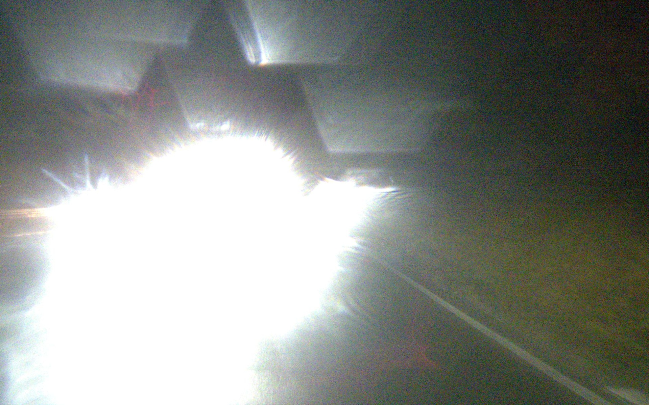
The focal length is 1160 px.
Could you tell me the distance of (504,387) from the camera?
30.0ft

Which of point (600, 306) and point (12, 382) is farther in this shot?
point (600, 306)

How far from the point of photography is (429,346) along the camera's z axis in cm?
1152

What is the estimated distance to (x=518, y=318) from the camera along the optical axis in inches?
545

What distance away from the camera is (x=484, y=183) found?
1427 inches

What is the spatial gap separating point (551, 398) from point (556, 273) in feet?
32.1

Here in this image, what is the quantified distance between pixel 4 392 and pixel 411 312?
6962 mm

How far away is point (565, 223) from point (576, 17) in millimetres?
4048

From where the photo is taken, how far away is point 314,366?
33.1ft

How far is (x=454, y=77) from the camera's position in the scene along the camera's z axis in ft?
119

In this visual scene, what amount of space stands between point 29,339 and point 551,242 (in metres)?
11.8

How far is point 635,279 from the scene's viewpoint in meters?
14.4

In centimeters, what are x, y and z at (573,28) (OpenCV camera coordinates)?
(442, -298, 2042)

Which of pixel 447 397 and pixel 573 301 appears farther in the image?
pixel 573 301

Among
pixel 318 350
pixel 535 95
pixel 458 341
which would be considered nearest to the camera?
pixel 318 350

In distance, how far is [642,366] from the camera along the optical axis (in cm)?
978

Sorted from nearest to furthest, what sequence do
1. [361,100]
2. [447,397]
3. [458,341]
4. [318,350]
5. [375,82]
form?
[447,397] < [318,350] < [458,341] < [375,82] < [361,100]

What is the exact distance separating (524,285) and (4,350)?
9.40m

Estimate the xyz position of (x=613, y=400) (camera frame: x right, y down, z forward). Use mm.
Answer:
(2168, 1492, 8613)

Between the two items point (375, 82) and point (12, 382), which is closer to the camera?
point (12, 382)

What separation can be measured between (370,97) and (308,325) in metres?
56.3

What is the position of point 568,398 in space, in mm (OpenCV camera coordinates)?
(1858, 1504, 8745)

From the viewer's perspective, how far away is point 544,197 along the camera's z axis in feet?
90.1
